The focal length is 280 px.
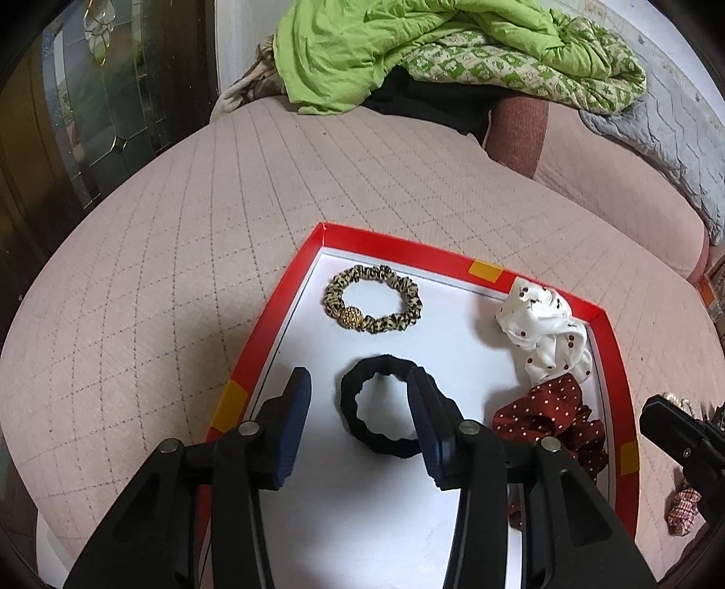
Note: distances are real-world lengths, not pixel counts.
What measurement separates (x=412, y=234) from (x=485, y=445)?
206 millimetres

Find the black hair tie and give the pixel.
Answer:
(376, 417)

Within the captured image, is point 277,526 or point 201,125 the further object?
point 201,125

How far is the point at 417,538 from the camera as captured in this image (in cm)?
9.8

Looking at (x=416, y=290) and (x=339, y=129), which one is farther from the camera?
(x=339, y=129)

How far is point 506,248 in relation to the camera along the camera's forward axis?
10.08 inches

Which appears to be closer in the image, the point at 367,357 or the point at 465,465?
the point at 465,465

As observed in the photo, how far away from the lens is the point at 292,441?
0.268 ft

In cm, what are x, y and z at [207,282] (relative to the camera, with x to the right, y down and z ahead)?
(-11.5, -1.5, 18.7)

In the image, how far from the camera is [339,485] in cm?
11.4

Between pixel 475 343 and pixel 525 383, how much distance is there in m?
0.047

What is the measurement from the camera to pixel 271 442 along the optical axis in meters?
0.072

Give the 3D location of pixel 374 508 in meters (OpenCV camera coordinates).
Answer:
(0.007, 0.099, 0.108)

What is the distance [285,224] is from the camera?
23.6 cm

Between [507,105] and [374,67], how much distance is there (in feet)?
0.881

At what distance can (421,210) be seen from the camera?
10.69 inches

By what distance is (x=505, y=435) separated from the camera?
12.6cm

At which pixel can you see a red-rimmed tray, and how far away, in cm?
(390, 247), 19.7 cm

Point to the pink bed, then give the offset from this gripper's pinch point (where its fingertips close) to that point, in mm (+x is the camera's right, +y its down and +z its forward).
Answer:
(159,281), offset (-162, -52, 52)

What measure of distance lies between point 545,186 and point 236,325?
1.813 ft
